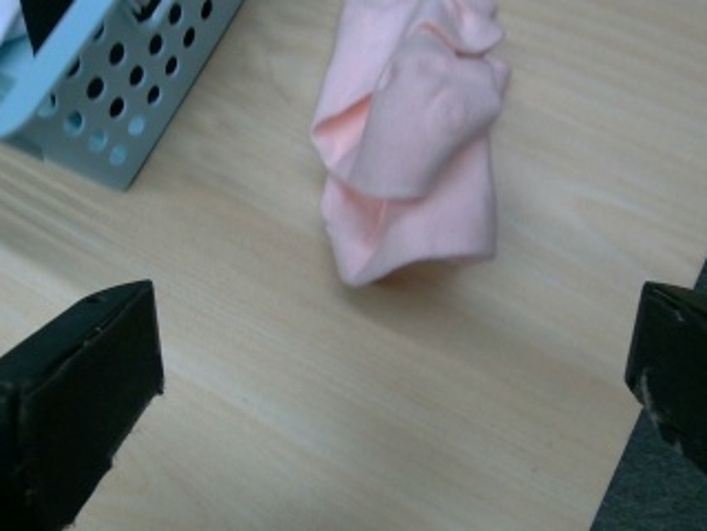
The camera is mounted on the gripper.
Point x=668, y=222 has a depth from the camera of 20.4 centimetres.
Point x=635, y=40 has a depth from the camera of 21.7 centimetres.
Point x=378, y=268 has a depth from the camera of 19.0 centimetres.
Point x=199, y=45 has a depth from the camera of 21.8 centimetres.
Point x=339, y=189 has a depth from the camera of 20.5 centimetres.
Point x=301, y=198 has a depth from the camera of 21.8 centimetres.
